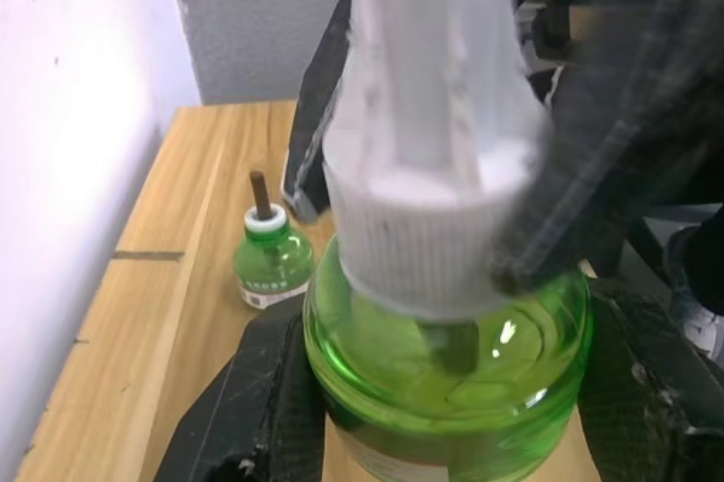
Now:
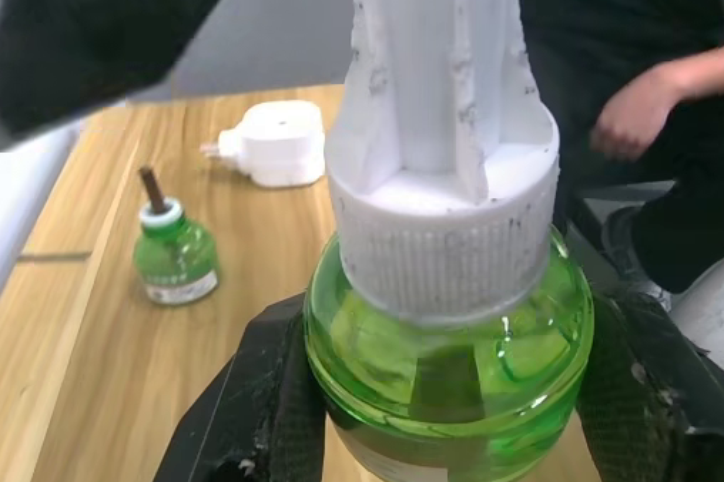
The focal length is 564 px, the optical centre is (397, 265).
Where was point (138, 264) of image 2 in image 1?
[238, 268]
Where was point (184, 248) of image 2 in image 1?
[284, 256]
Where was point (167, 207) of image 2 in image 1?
[272, 213]
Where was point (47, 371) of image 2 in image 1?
[148, 370]
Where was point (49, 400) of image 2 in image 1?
[151, 400]
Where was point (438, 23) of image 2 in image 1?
moved
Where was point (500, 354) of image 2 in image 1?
moved
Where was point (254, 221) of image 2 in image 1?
hidden
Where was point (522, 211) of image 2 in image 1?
moved
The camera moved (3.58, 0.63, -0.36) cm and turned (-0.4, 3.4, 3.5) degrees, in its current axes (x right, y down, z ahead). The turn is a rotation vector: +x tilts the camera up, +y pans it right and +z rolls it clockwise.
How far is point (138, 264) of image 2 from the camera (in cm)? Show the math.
Same point in image 1: (238, 268)
Lens distortion: small
Without the rotation = (238, 268) rotated by (0.4, -3.4, -3.5) degrees = (202, 275)
Disparity in x = 202 − 138 = 64 px
Pixels from centre = 202 − 397 = -195 px
Depth = (focal length × move right − pixels from centre × move ahead) ÷ disparity = (564 × 3.58 − (-195) × (-0.36)) ÷ 64 = (2019.12 − 70.2) ÷ 64 = 1948.92 ÷ 64 = 30.5 cm
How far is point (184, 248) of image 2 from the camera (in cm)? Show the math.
Same point in image 1: (284, 256)
Lens distortion: small
Without the rotation = (284, 256) rotated by (0.4, -3.4, -3.5) degrees = (248, 260)
Disparity in x = 248 − 184 = 64 px
Pixels from centre = 248 − 397 = -149 px
Depth = (focal length × move right − pixels from centre × move ahead) ÷ disparity = (564 × 3.58 − (-149) × (-0.36)) ÷ 64 = (2019.12 − 53.64) ÷ 64 = 1965.48 ÷ 64 = 30.7 cm
